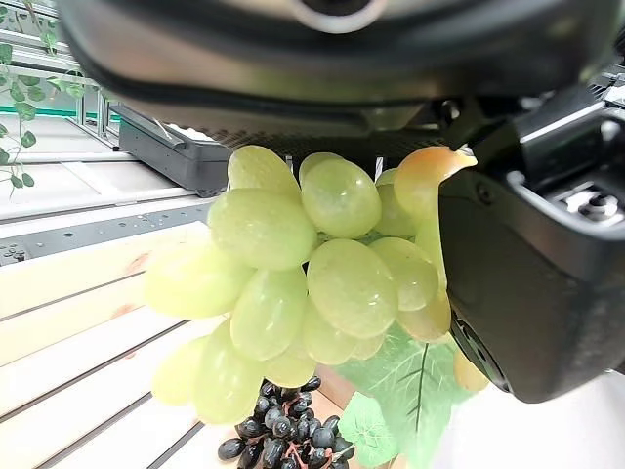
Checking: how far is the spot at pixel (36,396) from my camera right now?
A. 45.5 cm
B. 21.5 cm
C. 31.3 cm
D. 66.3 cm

C.

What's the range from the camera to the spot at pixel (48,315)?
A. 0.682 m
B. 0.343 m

B.

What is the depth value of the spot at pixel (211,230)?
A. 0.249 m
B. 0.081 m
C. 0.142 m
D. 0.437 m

B.

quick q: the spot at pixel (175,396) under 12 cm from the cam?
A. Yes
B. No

A.

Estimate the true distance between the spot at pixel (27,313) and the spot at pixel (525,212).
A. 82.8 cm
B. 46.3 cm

B.

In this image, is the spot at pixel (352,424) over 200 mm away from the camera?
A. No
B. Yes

B.

